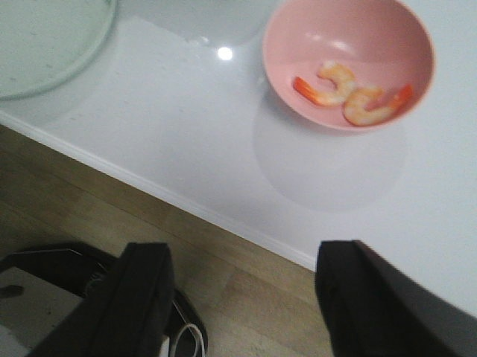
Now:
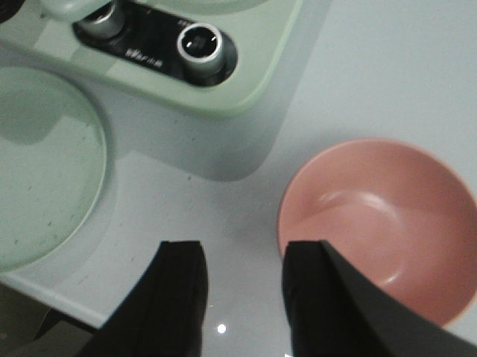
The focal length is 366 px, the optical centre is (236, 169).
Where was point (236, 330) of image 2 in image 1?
[220, 166]
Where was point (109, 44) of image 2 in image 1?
out of view
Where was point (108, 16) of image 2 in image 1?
out of view
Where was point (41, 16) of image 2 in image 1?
out of view
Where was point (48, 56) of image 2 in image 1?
out of view
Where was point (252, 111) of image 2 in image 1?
out of view
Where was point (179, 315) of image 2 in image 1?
on the gripper
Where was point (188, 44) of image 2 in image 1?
out of view
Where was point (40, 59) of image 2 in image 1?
out of view
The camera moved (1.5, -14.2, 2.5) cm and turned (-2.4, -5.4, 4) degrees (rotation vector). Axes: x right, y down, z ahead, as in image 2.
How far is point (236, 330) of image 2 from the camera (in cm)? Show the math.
In image 1: (220, 166)
Lens distortion: small
Without the rotation = (220, 166) rotated by (2.4, 5.4, -4) degrees = (254, 151)
Disparity in y = 151 − 330 = -179 px
Pixels from centre = 151 − 169 = -18 px
Depth = (focal length × move down − pixels from centre × move ahead) ÷ disparity = (366 × (-14.2) − (-18) × 2.5) ÷ (-179) = (-5197.2 − (-45)) ÷ (-179) = -5152.2 ÷ (-179) = 28.8 cm
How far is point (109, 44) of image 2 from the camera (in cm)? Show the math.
In image 1: out of view, so can't triangulate
Estimated depth ≈ 28.5 cm
